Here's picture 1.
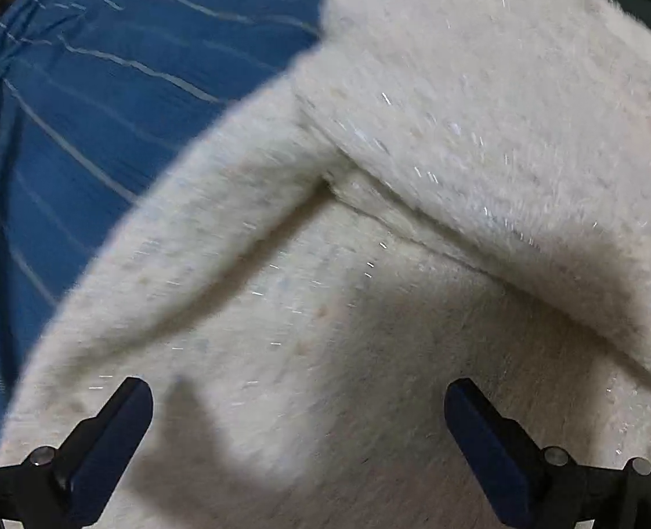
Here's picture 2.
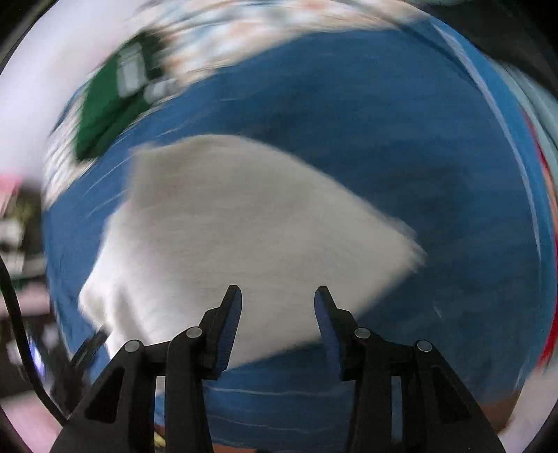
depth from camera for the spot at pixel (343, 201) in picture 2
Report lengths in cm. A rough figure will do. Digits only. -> 15
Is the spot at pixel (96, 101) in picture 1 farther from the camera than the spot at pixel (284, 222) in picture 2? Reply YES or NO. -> YES
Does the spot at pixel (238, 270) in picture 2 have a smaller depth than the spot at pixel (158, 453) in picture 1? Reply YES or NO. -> NO
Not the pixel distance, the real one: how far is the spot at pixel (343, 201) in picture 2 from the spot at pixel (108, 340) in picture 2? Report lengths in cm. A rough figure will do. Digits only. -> 39
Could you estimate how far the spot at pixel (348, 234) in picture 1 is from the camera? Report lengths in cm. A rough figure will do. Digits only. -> 13
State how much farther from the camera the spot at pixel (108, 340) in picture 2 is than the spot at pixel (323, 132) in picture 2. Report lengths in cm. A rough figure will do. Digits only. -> 9
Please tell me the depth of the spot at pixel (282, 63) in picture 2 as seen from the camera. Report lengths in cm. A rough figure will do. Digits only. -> 16
